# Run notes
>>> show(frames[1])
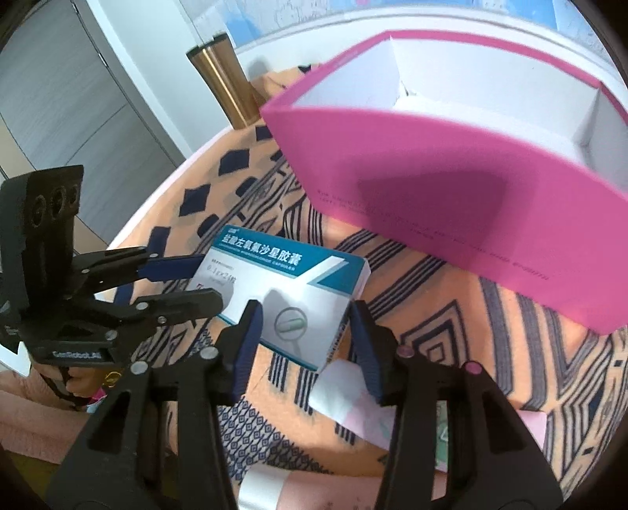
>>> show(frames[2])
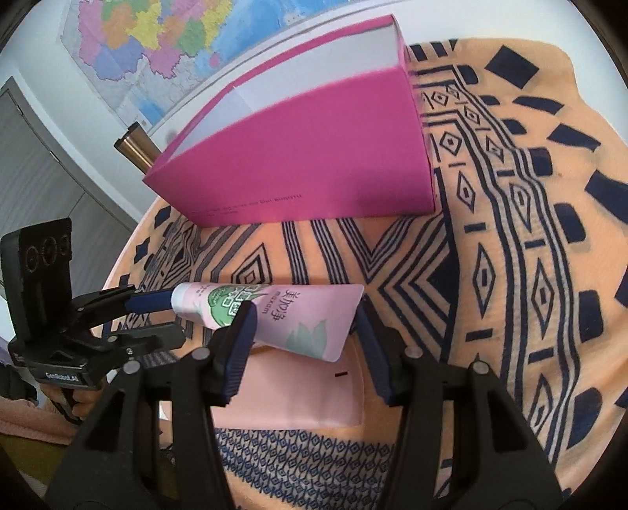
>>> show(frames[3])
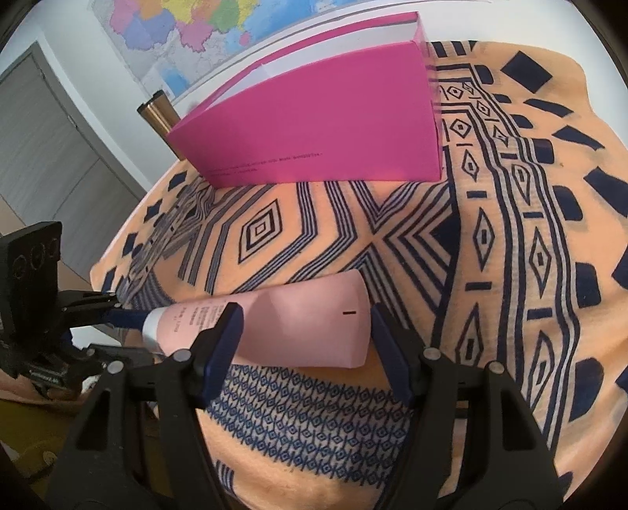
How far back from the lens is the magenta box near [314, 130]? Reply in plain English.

The camera's distance to the magenta box near [314, 130] comes out to 16.5 cm.

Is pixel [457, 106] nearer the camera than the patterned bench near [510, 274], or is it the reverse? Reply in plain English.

From the camera's viewpoint, the closer of pixel [457, 106] and the patterned bench near [510, 274] is the patterned bench near [510, 274].

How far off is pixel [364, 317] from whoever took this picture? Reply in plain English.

Pixel [364, 317] has a depth from the camera of 11.4 cm.

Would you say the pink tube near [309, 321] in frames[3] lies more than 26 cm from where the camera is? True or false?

false

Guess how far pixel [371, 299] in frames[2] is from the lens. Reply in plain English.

Pixel [371, 299] in frames[2] is at a depth of 13.9 cm.

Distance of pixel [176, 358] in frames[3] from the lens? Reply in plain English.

From the lens, pixel [176, 358] in frames[3] is about 6.9 cm away.

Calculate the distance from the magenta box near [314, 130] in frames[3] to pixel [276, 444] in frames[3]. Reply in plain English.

A string stretched from the magenta box near [314, 130] in frames[3] to pixel [276, 444] in frames[3] would measure 20.6 cm.

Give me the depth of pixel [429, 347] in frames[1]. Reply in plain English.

Relative to the camera, pixel [429, 347] in frames[1] sits at a depth of 12.4 cm.

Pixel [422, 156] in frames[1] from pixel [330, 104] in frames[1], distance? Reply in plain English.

Taking depth into account, pixel [422, 156] in frames[1] and pixel [330, 104] in frames[1] are 11.8 cm apart.

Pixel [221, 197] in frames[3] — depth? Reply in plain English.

Relative to the camera, pixel [221, 197] in frames[3] sits at a depth of 28.5 cm.

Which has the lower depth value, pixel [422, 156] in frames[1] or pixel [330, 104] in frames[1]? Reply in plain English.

Between pixel [422, 156] in frames[1] and pixel [330, 104] in frames[1], the one that comes first in depth is pixel [422, 156] in frames[1].

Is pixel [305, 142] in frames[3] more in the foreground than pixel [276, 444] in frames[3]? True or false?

false

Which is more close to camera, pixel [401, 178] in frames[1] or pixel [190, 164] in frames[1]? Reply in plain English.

Looking at pixel [401, 178] in frames[1] and pixel [190, 164] in frames[1], what sits nearer the lens is pixel [401, 178] in frames[1].

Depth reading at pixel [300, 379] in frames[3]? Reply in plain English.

The estimated depth of pixel [300, 379] in frames[3] from the camera is 11.7 cm.

